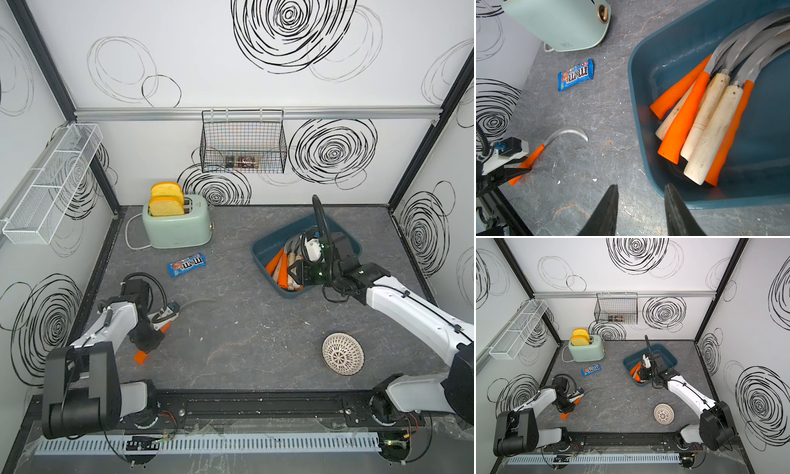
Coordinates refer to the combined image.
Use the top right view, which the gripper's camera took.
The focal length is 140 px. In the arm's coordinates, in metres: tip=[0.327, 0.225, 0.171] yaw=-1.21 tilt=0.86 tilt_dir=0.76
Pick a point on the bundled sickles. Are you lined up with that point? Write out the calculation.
Bundled sickles: pixel (702, 119)
Where the gripper would land, going straight down: (678, 174)
Error right in the picture ≈ 0.045 m
Error up in the picture ≈ 0.072 m
Picture right, in the arm's axes = (cos(yaw), sin(yaw)) = (cos(-1.21), sin(-1.21)) = (0.353, -0.936)
Picture up, in the arm's axes = (-sin(yaw), cos(yaw)) = (0.936, 0.353)
Move = error right × picture right + error up × picture up = 0.045 × (0.353, -0.936) + 0.072 × (0.936, 0.353) = (0.083, -0.017) m
Target = tip + move = (0.327, 0.225) + (0.083, -0.017) = (0.410, 0.208) m
Length of the move = √(0.083² + (-0.017)²) = 0.085 m
Lined up (within 0.02 m)? 0.085 ≥ 0.02, so no
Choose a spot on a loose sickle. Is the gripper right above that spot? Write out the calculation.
Loose sickle: pixel (535, 154)
Where the gripper would land, going straight down: (678, 174)
Error right in the picture ≈ -0.411 m
Error up in the picture ≈ 0.032 m
Picture right, in the arm's axes = (cos(yaw), sin(yaw)) = (cos(-1.21), sin(-1.21)) = (0.353, -0.936)
Picture up, in the arm's axes = (-sin(yaw), cos(yaw)) = (0.936, 0.353)
Move = error right × picture right + error up × picture up = -0.411 × (0.353, -0.936) + 0.032 × (0.936, 0.353) = (-0.115, 0.396) m
Target = tip + move = (0.327, 0.225) + (-0.115, 0.396) = (0.212, 0.621) m
Length of the move = √((-0.115)² + 0.396²) = 0.412 m
Lined up (within 0.02 m)? 0.412 ≥ 0.02, so no
